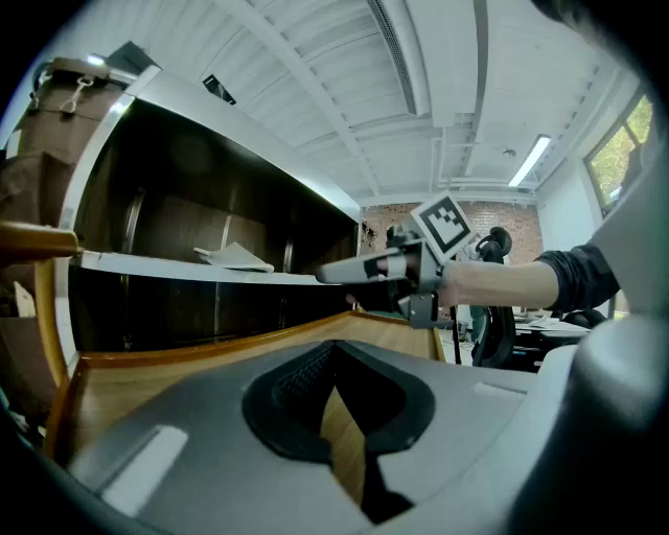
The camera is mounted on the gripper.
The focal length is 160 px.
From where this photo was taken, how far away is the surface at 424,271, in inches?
5.9 in.
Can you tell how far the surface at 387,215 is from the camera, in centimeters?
371.0 cm.
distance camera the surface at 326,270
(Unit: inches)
7.0 in.
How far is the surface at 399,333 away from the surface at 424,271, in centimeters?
31.0 cm.
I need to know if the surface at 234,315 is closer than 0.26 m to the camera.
No.
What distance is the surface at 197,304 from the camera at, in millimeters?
510 mm.
